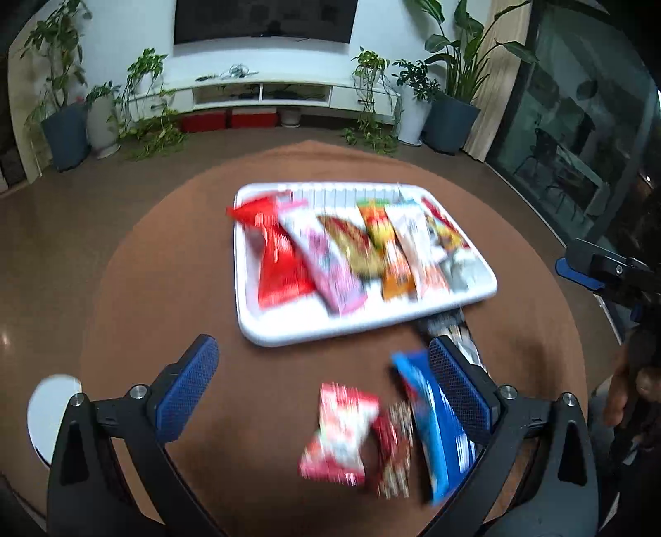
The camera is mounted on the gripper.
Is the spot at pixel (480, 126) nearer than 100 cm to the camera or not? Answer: nope
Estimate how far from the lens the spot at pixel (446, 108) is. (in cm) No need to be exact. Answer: Roughly 162 cm from the viewpoint.
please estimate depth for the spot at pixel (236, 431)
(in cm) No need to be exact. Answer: The camera is 15 cm from the spot at pixel (236, 431).
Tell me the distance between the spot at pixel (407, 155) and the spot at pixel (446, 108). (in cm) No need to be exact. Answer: Around 57 cm.
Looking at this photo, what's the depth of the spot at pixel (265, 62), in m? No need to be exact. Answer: 1.39 m.
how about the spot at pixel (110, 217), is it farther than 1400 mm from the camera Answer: nope
